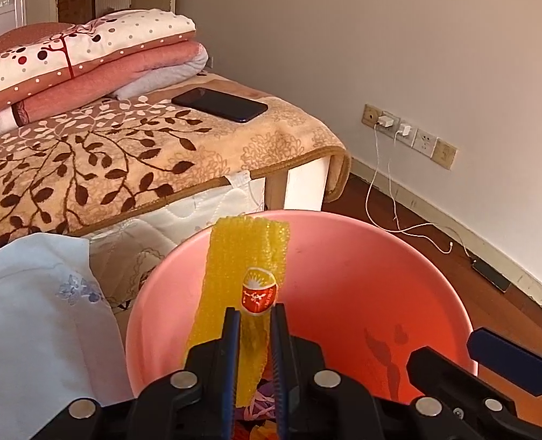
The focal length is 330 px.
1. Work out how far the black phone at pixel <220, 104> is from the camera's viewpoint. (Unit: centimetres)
50.6
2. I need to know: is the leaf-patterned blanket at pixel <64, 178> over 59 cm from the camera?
no
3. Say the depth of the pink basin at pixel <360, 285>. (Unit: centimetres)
29.0
